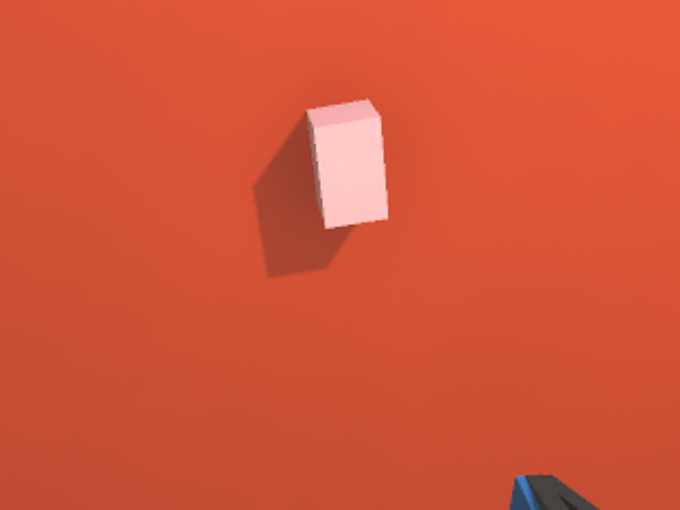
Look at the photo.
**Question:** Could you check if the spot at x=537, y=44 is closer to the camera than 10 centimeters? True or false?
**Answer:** False.

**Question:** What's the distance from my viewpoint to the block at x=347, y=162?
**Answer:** 28.6 centimeters.

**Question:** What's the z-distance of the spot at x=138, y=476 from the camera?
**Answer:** 35.4 centimeters.

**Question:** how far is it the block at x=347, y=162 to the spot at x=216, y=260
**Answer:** 6.8 centimeters.

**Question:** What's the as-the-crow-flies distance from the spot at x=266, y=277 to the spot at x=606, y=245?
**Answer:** 13.1 centimeters.

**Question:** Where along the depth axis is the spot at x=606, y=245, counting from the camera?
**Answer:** 33.9 centimeters.

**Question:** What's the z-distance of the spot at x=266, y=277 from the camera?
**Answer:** 32.5 centimeters.

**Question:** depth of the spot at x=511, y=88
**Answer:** 31.0 centimeters.

